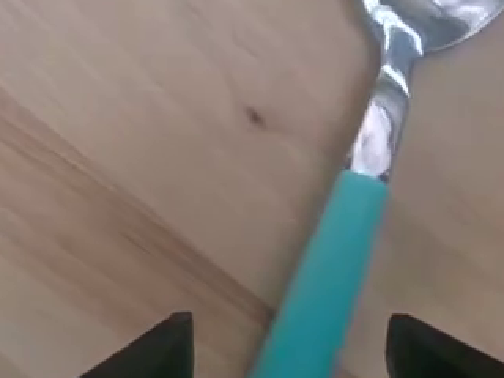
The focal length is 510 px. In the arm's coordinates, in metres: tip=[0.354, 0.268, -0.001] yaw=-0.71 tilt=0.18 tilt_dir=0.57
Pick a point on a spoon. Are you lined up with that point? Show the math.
Spoon: pixel (427, 5)
Where the gripper would land: (293, 334)
Error right in the picture: about 0.029 m
Error up in the picture: about 0.069 m
Picture right, in the arm's axes = (cos(yaw), sin(yaw)) = (cos(-0.71), sin(-0.71)) = (0.758, -0.652)
Picture up, in the arm's axes = (-sin(yaw), cos(yaw)) = (0.652, 0.758)
Move = error right * picture right + error up * picture up = 0.029 * (0.758, -0.652) + 0.069 * (0.652, 0.758) = (0.067, 0.033) m
Target = tip + move = (0.354, 0.268) + (0.067, 0.033) = (0.421, 0.301) m
Distance to move = sqrt(0.067^2 + 0.033^2) = 0.075 m
Lined up (within 0.02 m)? 0.075 >= 0.02, so no
